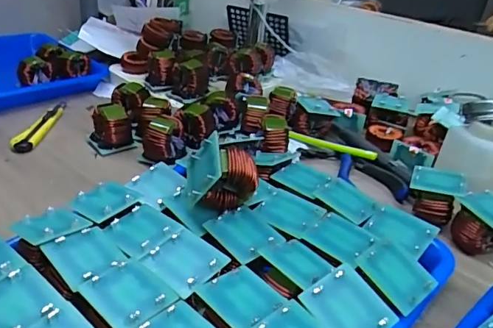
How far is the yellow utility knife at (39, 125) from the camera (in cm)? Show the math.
Edges: (10, 149), (66, 106)
Real size across the line of sight ~ 9.0 cm
Size in pixels = sqrt((66 - 10)**2 + (149 - 106)**2) = 71 px
Focal length ~ 450 px
Depth = focal length * real size / size in pixels = 450 * 9.0 / 71 = 57.0 cm
